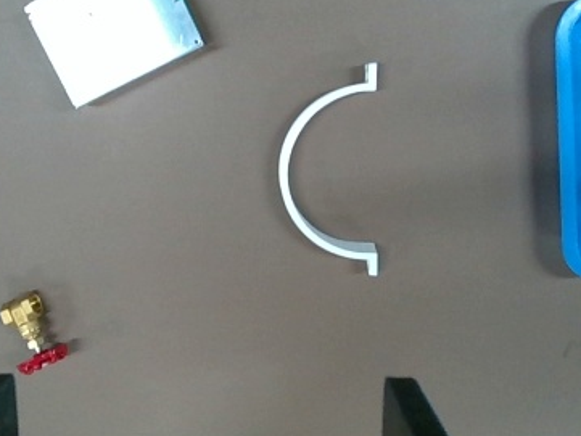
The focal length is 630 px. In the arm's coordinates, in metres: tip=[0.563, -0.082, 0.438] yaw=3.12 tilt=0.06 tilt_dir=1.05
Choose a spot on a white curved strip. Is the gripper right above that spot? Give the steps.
White curved strip: pixel (356, 250)
Where the gripper would land: (241, 175)
Error right in the image: about 0.109 m
Error up in the image: about -0.071 m
Image right, in the arm's axes = (cos(yaw), sin(yaw)) = (cos(3.12), sin(3.12)) = (-1.000, 0.022)
Image up, in the arm's axes = (-sin(yaw), cos(yaw)) = (-0.022, -1.000)
Move = error right * image right + error up * image up = 0.109 * (-1.000, 0.022) + (-0.071) * (-0.022, -1.000) = (-0.107, 0.073) m
Goal = tip + move = (0.563, -0.082) + (-0.107, 0.073) = (0.456, -0.009) m
Distance to move = sqrt((-0.107)^2 + 0.073^2) = 0.130 m
Lined up (within 0.02 m)? 0.130 >= 0.02, so no
